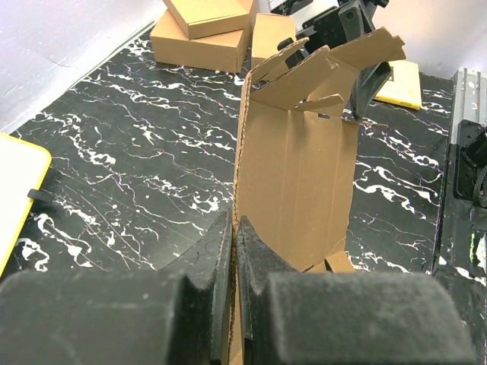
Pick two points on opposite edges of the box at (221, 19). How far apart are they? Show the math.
Actual size ≈ 15.0 cm
Edge pixels: (175, 19), (248, 19)
Size in pixels = 248 - 175 = 73 px
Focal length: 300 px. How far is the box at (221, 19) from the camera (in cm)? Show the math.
Distance = focal length × actual size / size in pixels = 300 × 15.0 / 73 = 61.6 cm
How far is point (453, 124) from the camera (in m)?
0.582
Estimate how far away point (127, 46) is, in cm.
68.4
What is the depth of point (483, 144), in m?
0.487
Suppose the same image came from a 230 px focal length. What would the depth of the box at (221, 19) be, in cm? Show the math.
Distance = focal length × actual size / size in pixels = 230 × 15.0 / 73 = 47.3 cm
